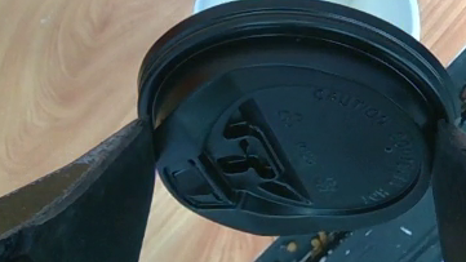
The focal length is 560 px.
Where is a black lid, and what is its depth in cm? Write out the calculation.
Location: (296, 98)
Edge pixels: (140, 116), (456, 116)
Span in the image = 456 - 140 = 316 px
Physical span ≈ 8.3 cm
Distance = focal length × physical span / span in the image = 560 × 8.3 / 316 = 14.7 cm
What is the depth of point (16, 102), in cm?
33.8
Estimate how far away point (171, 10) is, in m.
0.323
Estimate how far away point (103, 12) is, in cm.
32.3
